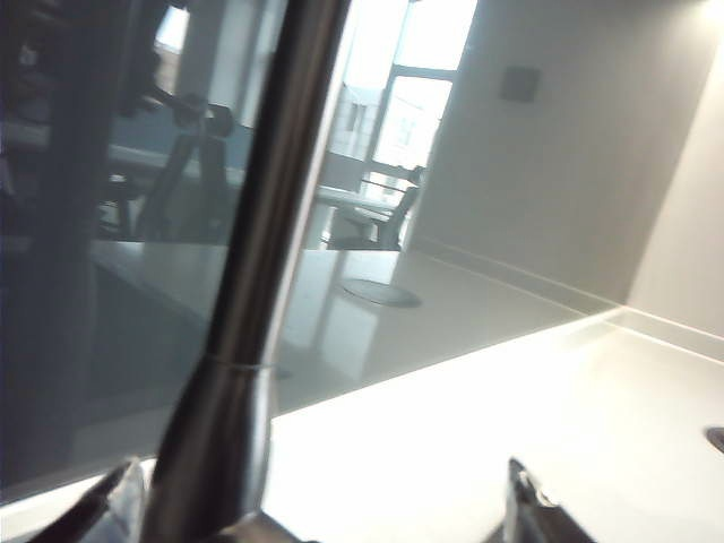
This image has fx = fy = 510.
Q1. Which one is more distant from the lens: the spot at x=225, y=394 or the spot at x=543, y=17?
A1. the spot at x=543, y=17

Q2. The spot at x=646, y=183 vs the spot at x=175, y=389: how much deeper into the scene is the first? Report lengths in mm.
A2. 695 millimeters

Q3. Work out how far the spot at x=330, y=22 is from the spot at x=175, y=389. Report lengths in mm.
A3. 199 millimeters

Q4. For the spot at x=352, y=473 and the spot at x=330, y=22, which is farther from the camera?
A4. the spot at x=352, y=473

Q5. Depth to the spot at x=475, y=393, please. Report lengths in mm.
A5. 566 millimeters

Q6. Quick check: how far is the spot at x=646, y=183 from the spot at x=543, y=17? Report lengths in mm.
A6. 614 millimeters

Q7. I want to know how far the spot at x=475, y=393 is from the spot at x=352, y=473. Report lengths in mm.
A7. 234 millimeters

